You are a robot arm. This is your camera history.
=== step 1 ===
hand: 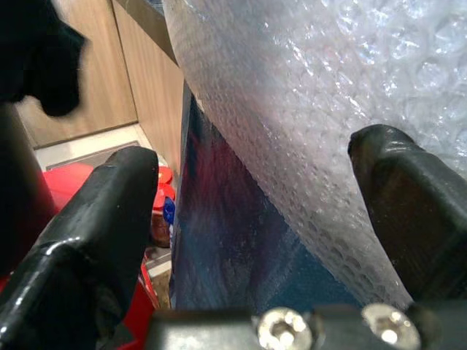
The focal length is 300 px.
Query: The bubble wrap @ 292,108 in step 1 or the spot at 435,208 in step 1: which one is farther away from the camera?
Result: the bubble wrap @ 292,108 in step 1
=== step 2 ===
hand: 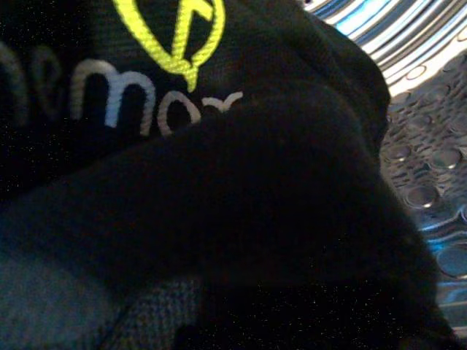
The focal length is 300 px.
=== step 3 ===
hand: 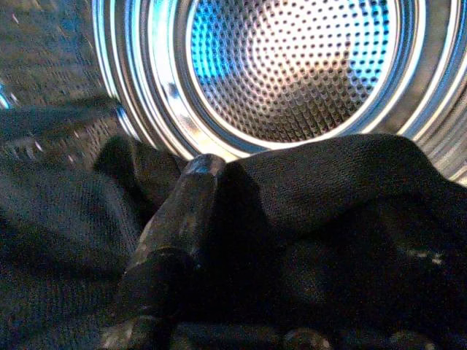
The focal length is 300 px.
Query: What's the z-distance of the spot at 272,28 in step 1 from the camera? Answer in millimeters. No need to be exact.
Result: about 127 millimetres
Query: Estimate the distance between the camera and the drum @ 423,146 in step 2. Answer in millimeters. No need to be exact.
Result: about 345 millimetres
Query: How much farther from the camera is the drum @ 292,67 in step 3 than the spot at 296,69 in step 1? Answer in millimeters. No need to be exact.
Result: 339 millimetres
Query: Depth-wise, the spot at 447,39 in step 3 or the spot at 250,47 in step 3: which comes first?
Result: the spot at 447,39 in step 3
